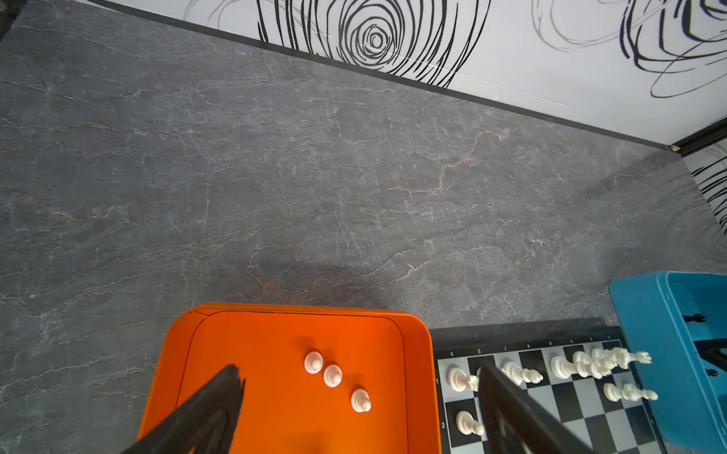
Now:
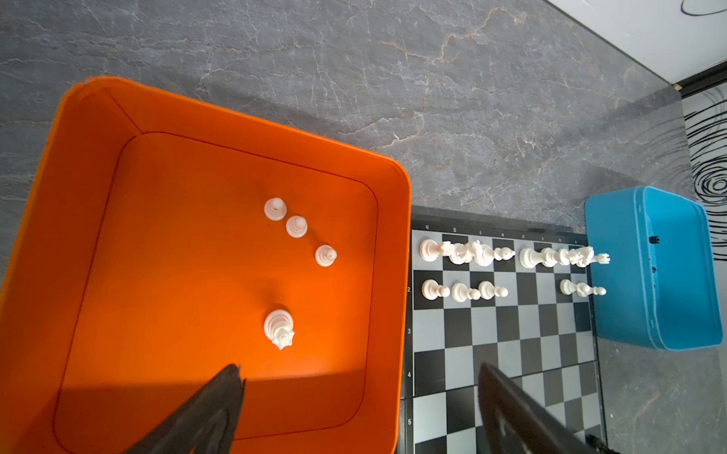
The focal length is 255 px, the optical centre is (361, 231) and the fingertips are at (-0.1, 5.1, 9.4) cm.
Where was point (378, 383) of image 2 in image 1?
out of view
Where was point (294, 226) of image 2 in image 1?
[330, 376]
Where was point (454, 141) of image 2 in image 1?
[464, 257]
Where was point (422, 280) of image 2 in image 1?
[455, 411]
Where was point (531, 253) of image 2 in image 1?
[563, 362]
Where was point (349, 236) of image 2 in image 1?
[379, 374]
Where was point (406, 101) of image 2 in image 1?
[415, 233]
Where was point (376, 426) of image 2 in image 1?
out of view
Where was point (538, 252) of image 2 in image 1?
[569, 362]
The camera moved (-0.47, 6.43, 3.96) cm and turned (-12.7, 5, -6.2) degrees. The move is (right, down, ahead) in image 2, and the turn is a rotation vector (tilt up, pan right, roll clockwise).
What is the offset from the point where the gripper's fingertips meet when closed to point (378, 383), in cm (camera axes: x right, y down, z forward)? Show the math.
Match in image 1: out of view, so can't triangulate
Depth ≈ 18.0 cm
Right of the camera ≈ 1.2 cm
Down from the camera ≈ 10.1 cm
Offset = (right, down, depth) - fingertips = (1.2, 10.1, 18.0) - (-0.1, 5.1, 9.4) = (1.3, 5.0, 8.6) cm
Between the fingers? no
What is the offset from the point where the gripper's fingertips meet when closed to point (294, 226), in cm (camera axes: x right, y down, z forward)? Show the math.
Match in image 1: (330, 376)
Lens distortion: small, but non-square pixels can throw off triangulation
Depth ≈ 18.5 cm
Right of the camera = (x - centre x) × depth / focal length = (294 - 361) × 18.5 / 255 = -4.9 cm
Down from the camera = (y - centre y) × depth / focal length = (226 - 231) × 18.5 / 255 = -0.4 cm
Offset = (right, down, depth) - fingertips = (-4.9, -0.4, 18.5) - (-0.1, 5.1, 9.4) = (-4.8, -5.5, 9.1) cm
Between the fingers? no
